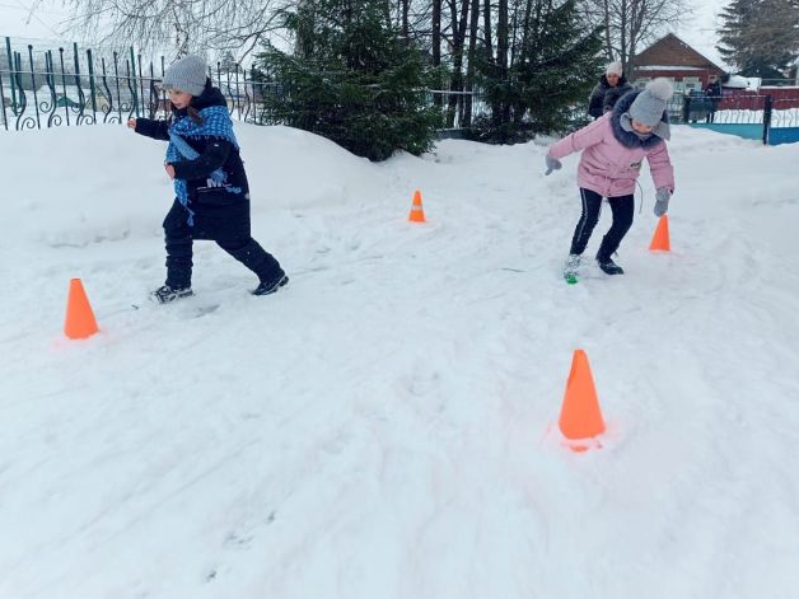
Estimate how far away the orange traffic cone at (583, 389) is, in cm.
274.0
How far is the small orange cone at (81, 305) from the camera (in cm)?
384.2
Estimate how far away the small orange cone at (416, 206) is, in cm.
702.3
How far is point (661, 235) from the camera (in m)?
5.945
